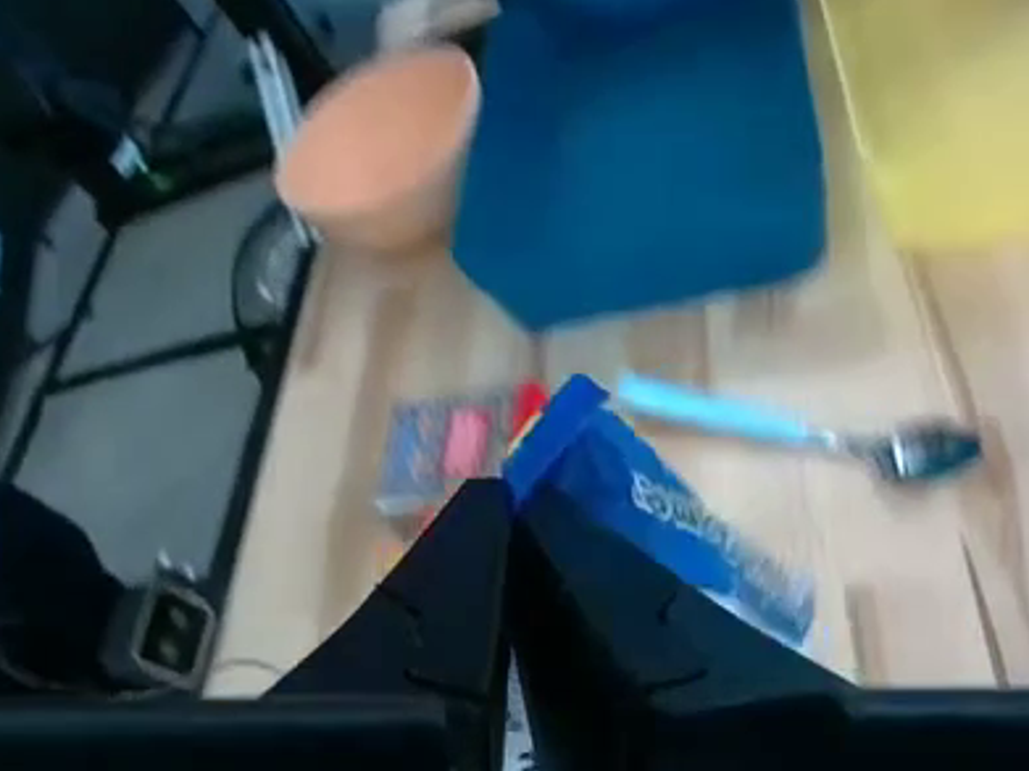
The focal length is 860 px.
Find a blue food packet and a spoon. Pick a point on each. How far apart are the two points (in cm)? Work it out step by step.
Blue food packet: at (582, 453), depth ≈ 11.0 cm
Spoon: at (914, 453), depth ≈ 34.5 cm
Difference in the image plane ≈ 17.5 cm
Depth difference = 34.5 − 11.0 = 23.5 cm
Distance = √(difference in the image plane² + depth difference²) = √(17.5² + 23.5²) = 29.3 cm
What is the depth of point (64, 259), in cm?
286.0
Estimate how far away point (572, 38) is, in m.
0.601
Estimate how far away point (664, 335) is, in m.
0.441
